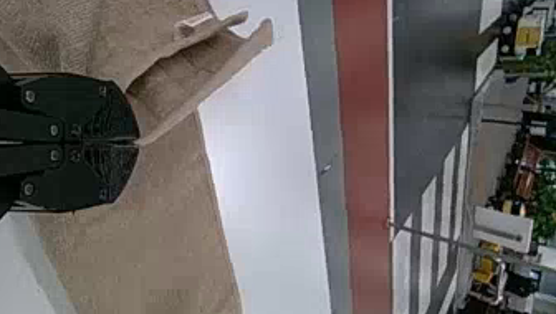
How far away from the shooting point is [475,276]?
27.193ft

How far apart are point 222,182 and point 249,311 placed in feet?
0.678

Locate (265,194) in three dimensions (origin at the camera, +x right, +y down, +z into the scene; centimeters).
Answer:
(-1.8, 5.0, 49.3)

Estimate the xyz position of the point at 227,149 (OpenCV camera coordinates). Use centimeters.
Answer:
(-6.0, -0.9, 42.0)

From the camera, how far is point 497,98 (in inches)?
298.13

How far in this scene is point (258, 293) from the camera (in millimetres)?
520

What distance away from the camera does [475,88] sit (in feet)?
20.449

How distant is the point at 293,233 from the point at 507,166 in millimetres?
12872

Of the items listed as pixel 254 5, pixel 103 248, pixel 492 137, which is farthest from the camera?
pixel 492 137

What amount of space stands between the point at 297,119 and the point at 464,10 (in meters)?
5.287

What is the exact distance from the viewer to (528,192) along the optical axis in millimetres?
10204

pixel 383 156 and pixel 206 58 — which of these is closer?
pixel 206 58

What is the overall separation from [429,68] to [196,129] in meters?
4.074

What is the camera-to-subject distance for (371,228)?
3.223 metres

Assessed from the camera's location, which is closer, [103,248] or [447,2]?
[103,248]

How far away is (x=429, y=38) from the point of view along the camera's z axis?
12.383ft

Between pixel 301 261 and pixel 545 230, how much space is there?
34.805 feet

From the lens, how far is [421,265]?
4891 mm

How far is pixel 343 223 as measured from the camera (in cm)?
273.2

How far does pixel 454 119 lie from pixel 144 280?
18.636 ft

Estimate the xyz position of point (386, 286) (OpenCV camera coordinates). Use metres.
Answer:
(1.120, 1.349, 3.841)

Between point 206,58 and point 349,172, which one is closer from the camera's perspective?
point 206,58

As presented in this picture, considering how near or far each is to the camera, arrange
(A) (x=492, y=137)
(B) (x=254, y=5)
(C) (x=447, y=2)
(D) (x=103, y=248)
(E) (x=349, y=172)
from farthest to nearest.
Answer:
1. (A) (x=492, y=137)
2. (C) (x=447, y=2)
3. (E) (x=349, y=172)
4. (B) (x=254, y=5)
5. (D) (x=103, y=248)
